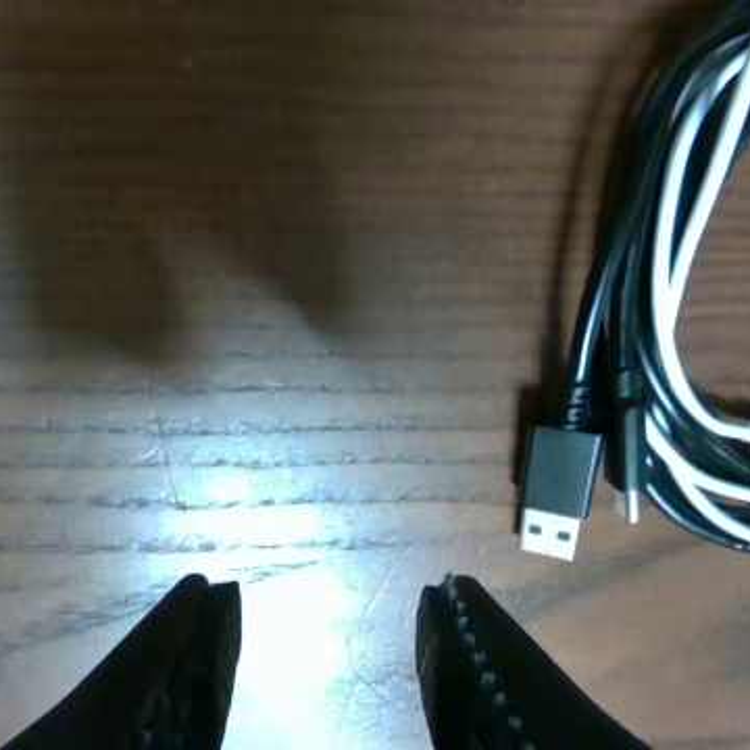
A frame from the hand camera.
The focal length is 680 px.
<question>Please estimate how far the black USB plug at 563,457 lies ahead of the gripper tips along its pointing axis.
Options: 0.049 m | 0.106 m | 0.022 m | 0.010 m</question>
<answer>0.049 m</answer>
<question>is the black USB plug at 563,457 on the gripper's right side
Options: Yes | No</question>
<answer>Yes</answer>
